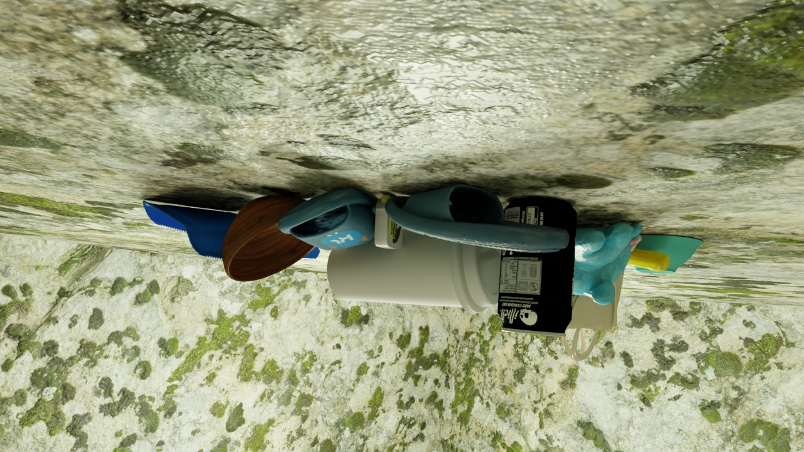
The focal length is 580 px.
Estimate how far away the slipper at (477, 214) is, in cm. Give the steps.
Opposite edges: (385, 203), (570, 237)
True size parallel to the image plane ≈ 19.6 cm
Apparent size = √((570 − 385)² + (237 − 203)²) = 188 px
Depth = focal length × true size / apparent size = 580 × 19.6 / 188 = 60.5 cm
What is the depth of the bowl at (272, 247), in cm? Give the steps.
Opposite edges: (222, 248), (313, 248)
True size parallel to the image plane ≈ 12.0 cm
Apparent size = 313 − 222 = 91 px
Depth = focal length × true size / apparent size = 580 × 12.0 / 91 = 76.5 cm
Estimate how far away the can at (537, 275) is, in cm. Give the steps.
Opposite edges: (542, 196), (533, 333)
True size parallel to the image plane ≈ 15.3 cm
Apparent size = √((542 − 533)² + (333 − 196)²) = 137 px
Depth = focal length × true size / apparent size = 580 × 15.3 / 137 = 64.8 cm
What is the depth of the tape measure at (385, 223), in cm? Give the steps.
Opposite edges: (388, 194), (388, 249)
True size parallel to the image plane ≈ 6.6 cm
Apparent size = 249 − 194 = 55 px
Depth = focal length × true size / apparent size = 580 × 6.6 / 55 = 69.6 cm
